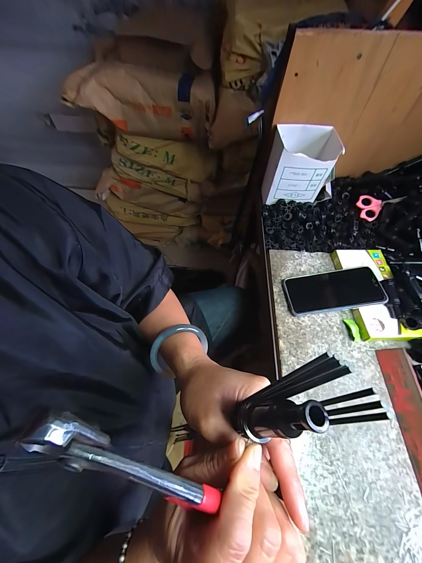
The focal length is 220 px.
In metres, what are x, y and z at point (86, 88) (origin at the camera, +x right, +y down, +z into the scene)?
(-0.436, -0.680, 0.760)

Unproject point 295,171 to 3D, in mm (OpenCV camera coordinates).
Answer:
(176, -230, 454)

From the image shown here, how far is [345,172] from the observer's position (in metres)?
0.559

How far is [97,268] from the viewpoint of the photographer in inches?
9.12

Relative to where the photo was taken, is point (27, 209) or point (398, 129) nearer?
point (27, 209)

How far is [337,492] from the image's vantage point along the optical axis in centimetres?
27.4

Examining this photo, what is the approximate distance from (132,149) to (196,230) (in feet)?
1.845

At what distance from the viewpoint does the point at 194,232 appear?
139.4cm

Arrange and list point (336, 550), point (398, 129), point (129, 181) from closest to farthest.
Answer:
point (336, 550) < point (398, 129) < point (129, 181)

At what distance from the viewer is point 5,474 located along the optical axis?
0.165 meters

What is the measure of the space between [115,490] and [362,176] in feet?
2.443

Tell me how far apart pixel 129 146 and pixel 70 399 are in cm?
102.9

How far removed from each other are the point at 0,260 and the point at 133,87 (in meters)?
0.894

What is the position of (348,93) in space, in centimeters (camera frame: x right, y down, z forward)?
(26.1, -35.7, 40.8)

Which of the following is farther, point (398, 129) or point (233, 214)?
point (233, 214)

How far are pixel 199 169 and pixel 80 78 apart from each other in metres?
0.539

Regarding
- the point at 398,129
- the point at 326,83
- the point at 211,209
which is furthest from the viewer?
the point at 211,209

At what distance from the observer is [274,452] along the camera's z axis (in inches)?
6.06

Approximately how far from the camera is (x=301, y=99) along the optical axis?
41.4cm

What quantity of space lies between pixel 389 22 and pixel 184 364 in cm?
59.0

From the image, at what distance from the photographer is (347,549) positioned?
9.85 inches

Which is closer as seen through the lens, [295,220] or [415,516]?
[415,516]

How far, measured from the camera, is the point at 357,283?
0.392 m
